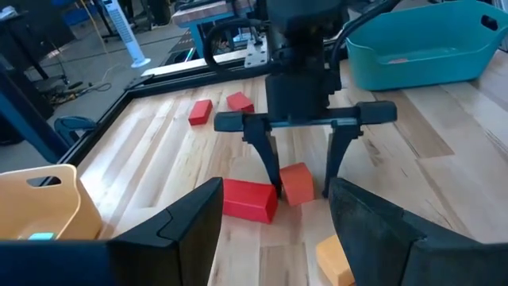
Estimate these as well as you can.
What side-to-side motion aligns the claw with the small red block at 239,102? (Unit: millimeters) A rough figure will do. Answer in a sentence.
=> That's 40 millimetres left.
I need to line up with the orange bin at 53,209. How far sideways? (Unit: millimeters) A rough figure will do. Tell me briefly.
=> Should be 271 millimetres left.
How far should the end effector advance along its axis to be level with the small red block at 239,102? (Unit: millimeters) A rough figure will do. Answer in a sentence.
=> I'd say 355 millimetres.
Does the TCP fall short of the orange bin at 53,209 after 90 millimetres along its heading?
=> Yes
Along the gripper frame's vertical axis, how far is the orange bin at 53,209 from where the gripper points? (Unit: millimeters) A rough figure will do. Tell me briefly.
=> 134 millimetres down relative to the gripper axis.
